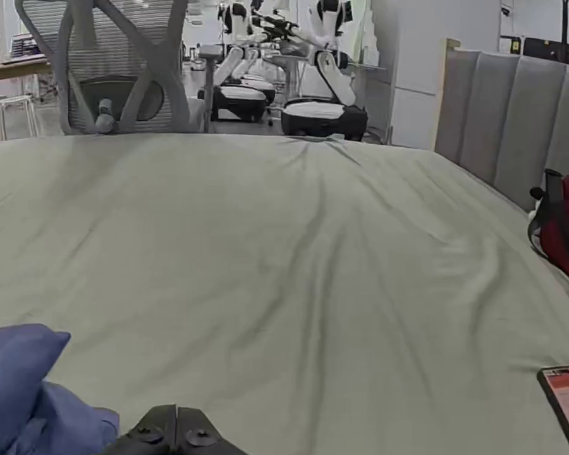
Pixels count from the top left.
Find the distance between the spot at (46,36) and the camera.
a. 1.409 metres
b. 0.255 metres
c. 0.797 metres
d. 0.451 metres
Answer: c.
Taking 1.3 metres as the threshold, is the spot at (267,175) beyond it from the camera?
a. Yes
b. No
Answer: b.
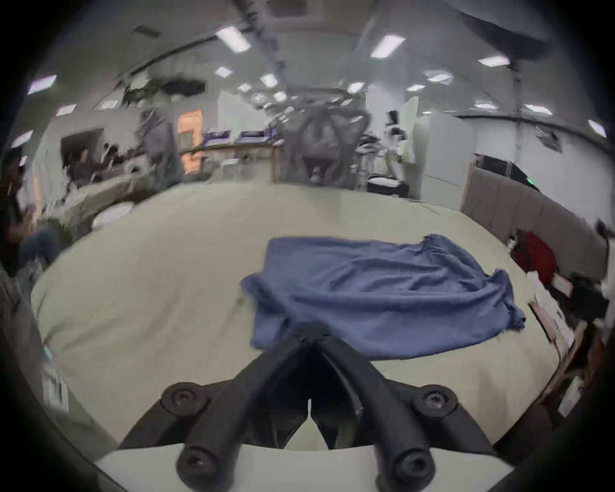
Find the distance between the spot at (309,149) and the camera.
a. 0.936 metres
b. 0.491 metres
Answer: a.
Taking 0.4 metres as the threshold, is the spot at (222,368) beyond it from the camera?
a. No
b. Yes
Answer: a.
